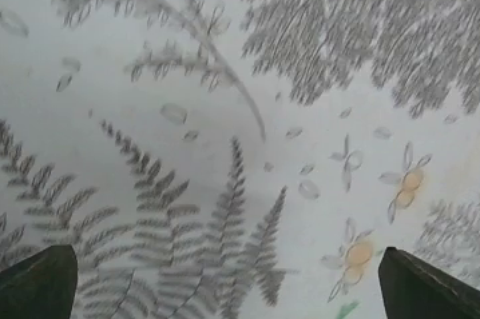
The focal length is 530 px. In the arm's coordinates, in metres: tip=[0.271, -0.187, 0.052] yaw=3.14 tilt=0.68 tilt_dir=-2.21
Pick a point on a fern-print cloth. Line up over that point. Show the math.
Fern-print cloth: pixel (235, 83)
Spot straight below the gripper: (185, 219)
Offset right in the image ~ 0.018 m
Offset up in the image ~ 0.045 m
Image right, in the arm's axes = (cos(yaw), sin(yaw)) = (cos(3.14), sin(3.14)) = (-1.000, 0.002)
Image up, in the arm's axes = (-sin(yaw), cos(yaw)) = (-0.002, -1.000)
Move = offset right * image right + offset up * image up = 0.018 * (-1.000, 0.002) + 0.045 * (-0.002, -1.000) = (-0.018, -0.045) m
Goal = tip + move = (0.271, -0.187) + (-0.018, -0.045) = (0.253, -0.232) m
Distance to move = sqrt((-0.018)**2 + (-0.045)**2) = 0.048 m
Lined up already (within 0.02 m)? 0.048 >= 0.02, so no
